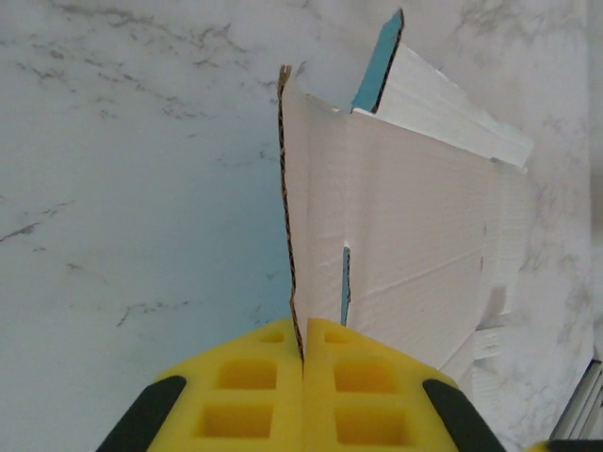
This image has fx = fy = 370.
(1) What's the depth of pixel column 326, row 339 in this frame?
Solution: 8.0 cm
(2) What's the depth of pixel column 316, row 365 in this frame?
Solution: 6.8 cm
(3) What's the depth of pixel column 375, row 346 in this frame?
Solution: 7.6 cm
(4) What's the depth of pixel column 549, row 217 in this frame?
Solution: 40.9 cm
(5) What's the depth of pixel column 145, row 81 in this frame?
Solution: 12.2 cm
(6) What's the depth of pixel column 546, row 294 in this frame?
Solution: 41.0 cm
